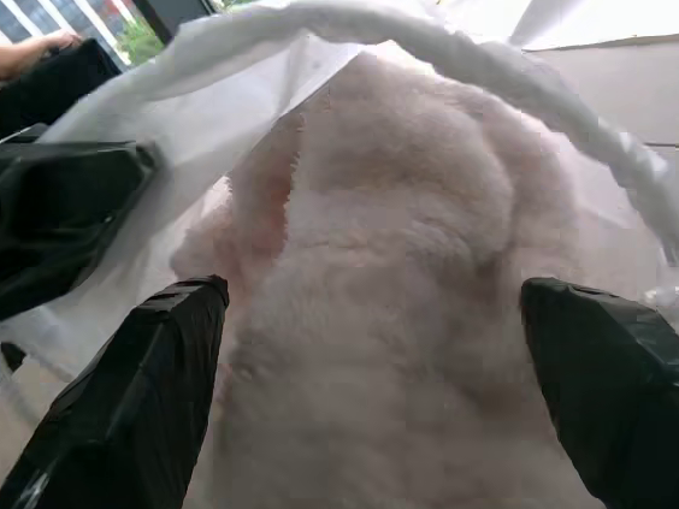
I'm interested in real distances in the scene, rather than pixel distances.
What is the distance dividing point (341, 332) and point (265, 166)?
0.044 meters

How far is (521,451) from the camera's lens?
0.091 m

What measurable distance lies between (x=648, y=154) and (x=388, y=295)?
6.3 centimetres

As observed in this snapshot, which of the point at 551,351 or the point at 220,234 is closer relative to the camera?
the point at 551,351

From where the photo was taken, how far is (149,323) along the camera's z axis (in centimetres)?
6.9

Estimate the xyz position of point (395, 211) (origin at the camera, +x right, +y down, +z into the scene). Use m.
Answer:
(0.011, -0.009, 0.095)

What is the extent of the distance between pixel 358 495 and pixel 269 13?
8.9cm

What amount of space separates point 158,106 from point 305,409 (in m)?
0.073

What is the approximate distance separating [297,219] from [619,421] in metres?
0.069

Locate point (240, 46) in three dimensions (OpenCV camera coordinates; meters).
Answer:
(-0.020, -0.041, 0.091)

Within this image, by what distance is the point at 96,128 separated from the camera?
0.102m

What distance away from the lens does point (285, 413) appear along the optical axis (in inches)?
3.42

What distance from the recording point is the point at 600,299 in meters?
0.078

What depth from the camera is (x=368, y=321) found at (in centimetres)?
9.1

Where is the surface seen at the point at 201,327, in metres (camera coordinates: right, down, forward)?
(-0.024, 0.013, 0.080)

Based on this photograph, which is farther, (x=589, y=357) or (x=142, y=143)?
(x=142, y=143)

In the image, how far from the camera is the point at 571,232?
0.105 m

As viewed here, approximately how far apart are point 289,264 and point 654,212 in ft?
0.275

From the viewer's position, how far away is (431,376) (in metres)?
0.093

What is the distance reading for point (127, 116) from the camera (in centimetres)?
10.4

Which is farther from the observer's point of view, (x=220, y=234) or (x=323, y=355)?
(x=220, y=234)
